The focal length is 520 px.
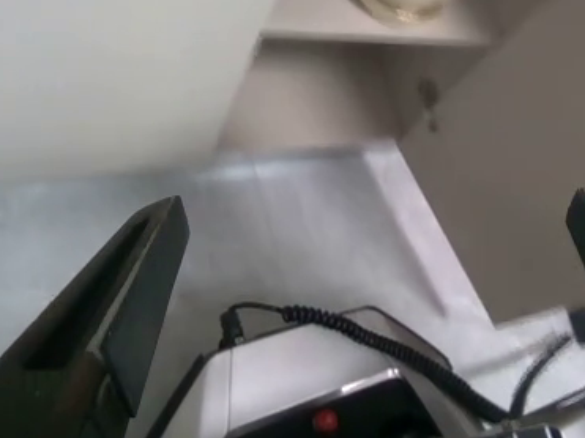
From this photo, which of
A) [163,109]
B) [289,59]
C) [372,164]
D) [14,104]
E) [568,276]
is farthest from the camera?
[372,164]

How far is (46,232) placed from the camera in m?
0.806

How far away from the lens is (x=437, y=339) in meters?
0.978

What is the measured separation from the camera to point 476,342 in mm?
1011

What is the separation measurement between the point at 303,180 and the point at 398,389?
0.470 metres

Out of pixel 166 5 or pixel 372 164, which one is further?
pixel 372 164

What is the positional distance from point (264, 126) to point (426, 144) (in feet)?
0.947

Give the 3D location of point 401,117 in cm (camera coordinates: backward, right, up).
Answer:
(-94.9, 20.2, 18.8)

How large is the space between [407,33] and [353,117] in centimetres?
28.3

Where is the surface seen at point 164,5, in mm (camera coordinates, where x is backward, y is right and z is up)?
(-453, -107, 181)

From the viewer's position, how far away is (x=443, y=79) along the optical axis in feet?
2.753

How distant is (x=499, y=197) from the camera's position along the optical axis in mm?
799

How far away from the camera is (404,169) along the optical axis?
1102 mm

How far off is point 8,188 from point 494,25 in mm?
751

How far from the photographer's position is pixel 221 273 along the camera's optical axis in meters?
0.879

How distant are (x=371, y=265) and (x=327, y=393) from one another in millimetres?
408

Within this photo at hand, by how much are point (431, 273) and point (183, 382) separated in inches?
23.80

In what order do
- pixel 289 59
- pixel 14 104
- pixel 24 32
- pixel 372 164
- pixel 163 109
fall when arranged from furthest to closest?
pixel 372 164 > pixel 289 59 > pixel 163 109 > pixel 14 104 > pixel 24 32

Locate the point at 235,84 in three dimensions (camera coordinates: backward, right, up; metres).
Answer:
(-0.611, -0.065, 0.156)

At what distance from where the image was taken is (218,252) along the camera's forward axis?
2.920 feet

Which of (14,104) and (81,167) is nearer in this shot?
(14,104)

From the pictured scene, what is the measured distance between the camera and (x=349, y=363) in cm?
63.7

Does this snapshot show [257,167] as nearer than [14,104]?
No
